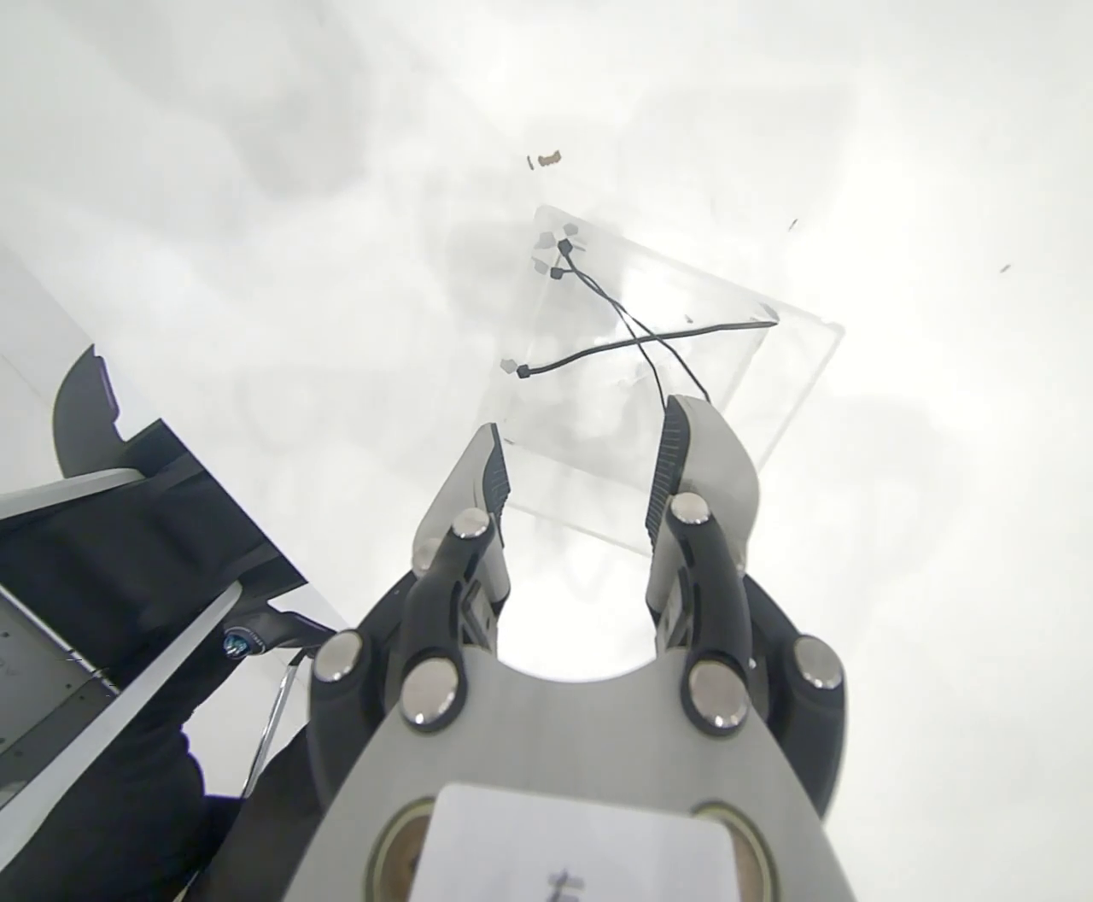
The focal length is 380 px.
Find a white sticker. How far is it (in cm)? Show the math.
Location: (491, 844)
Edge pixels: (425, 843), (731, 843)
Size in the image = 731 - 425 = 306 px
True size ~ 3.5 cm
Depth = focal length * true size / size in the image = 380 * 3.5 / 306 = 4.3 cm
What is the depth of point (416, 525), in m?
0.191
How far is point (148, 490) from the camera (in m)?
0.479
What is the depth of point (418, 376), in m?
0.167
